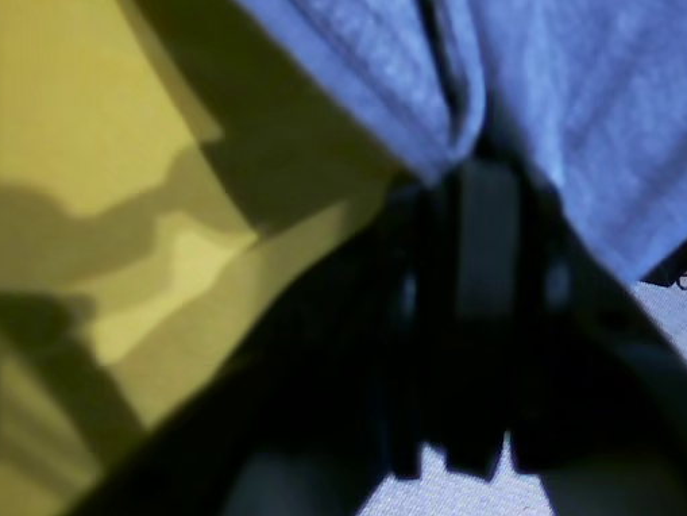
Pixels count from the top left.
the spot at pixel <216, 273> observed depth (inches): 6.4
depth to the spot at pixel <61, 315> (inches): 6.2
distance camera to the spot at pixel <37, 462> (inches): 6.4
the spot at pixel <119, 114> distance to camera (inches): 6.0
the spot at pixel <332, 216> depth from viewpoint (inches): 6.5
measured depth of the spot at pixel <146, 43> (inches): 5.9
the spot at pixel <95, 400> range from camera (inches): 6.4
